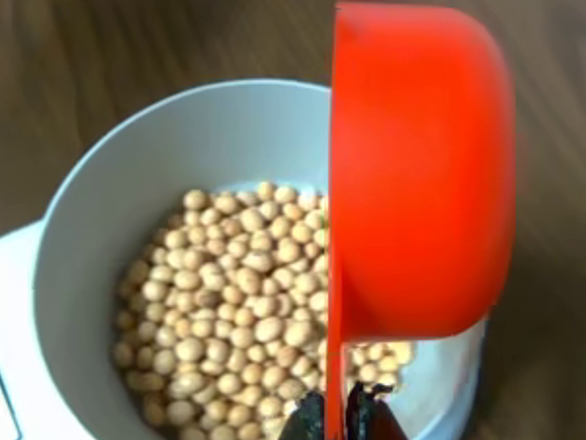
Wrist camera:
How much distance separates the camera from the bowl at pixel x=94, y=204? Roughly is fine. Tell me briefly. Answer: From the viewpoint of this photo, the bowl at pixel x=94, y=204 is 19 cm away.
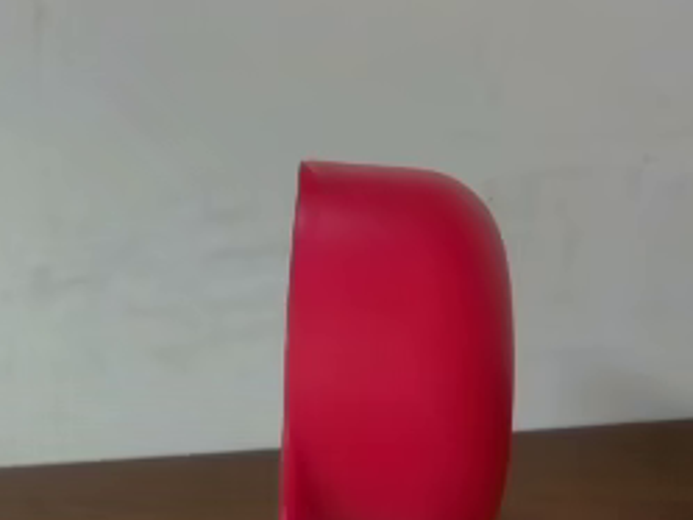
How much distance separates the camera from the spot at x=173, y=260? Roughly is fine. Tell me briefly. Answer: From the viewpoint of this photo, the spot at x=173, y=260 is 52 cm away.
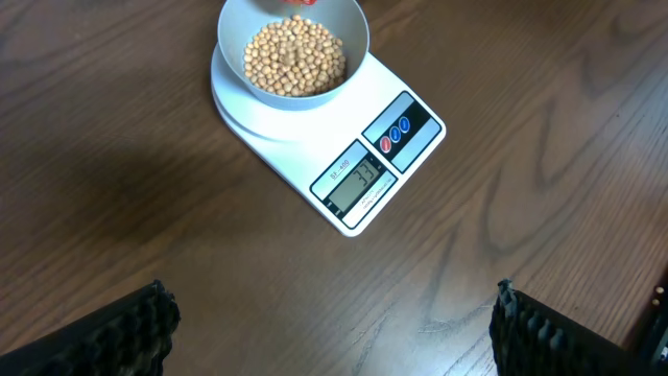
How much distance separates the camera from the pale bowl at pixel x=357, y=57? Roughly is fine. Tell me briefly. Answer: From the viewpoint of this photo, the pale bowl at pixel x=357, y=57 is 29 cm away.
